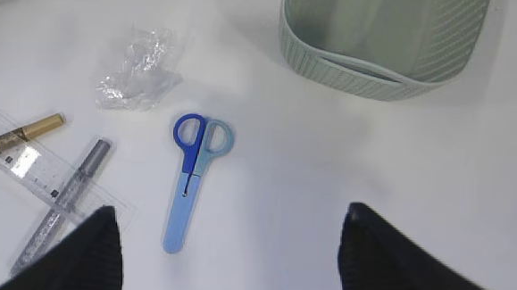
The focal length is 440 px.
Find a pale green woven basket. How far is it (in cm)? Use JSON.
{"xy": [392, 8], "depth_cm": 43.7}
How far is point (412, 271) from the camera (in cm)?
8.4
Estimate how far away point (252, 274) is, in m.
0.38
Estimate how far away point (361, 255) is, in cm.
10.3
